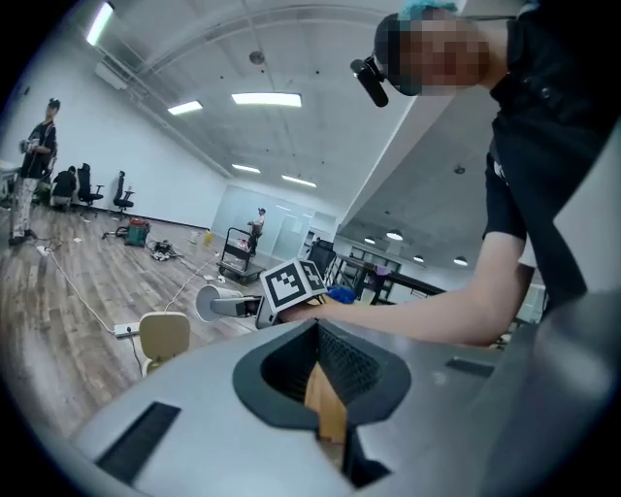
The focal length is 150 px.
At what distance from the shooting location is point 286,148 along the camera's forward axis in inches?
158.85

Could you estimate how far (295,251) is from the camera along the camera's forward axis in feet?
18.027

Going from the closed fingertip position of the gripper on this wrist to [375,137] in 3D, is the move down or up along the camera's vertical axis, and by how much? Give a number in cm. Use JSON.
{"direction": "up", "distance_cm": 241.8}

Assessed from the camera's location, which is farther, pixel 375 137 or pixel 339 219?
pixel 339 219

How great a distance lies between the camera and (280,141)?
3.768m

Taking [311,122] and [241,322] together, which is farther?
[311,122]

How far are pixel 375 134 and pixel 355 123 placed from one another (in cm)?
47.1

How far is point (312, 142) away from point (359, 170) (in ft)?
5.190

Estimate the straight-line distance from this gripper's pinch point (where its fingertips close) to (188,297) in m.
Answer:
1.856

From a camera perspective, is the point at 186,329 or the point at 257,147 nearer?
the point at 186,329

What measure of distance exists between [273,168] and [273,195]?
1213 mm

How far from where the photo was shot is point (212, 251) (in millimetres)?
3161

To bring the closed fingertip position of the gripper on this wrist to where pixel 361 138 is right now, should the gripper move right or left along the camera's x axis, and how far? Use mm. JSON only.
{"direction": "right", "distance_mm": 1130}

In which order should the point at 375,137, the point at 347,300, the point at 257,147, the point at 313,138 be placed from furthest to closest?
the point at 257,147
the point at 313,138
the point at 375,137
the point at 347,300

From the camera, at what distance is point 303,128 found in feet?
9.966

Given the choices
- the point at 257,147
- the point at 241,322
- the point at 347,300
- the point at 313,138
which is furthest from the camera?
the point at 257,147

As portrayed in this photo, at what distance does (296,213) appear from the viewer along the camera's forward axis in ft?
18.155

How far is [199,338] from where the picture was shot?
88.3 centimetres

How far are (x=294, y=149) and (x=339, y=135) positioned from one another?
66.07 inches

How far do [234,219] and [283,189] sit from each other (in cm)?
244.3

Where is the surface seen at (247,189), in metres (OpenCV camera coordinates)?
(-2.686, -2.415, 5.721)

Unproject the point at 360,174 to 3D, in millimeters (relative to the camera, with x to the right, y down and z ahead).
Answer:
(1520, -2228, 4119)

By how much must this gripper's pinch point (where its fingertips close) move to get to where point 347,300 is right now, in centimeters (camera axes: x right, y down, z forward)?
(19.5, 24.6, 65.9)

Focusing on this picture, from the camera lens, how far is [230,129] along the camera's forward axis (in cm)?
347.6

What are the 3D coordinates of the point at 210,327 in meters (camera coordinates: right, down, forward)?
(-0.902, 0.728, 1.057)

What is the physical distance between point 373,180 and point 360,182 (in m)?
3.105

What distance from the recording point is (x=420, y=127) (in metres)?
0.771
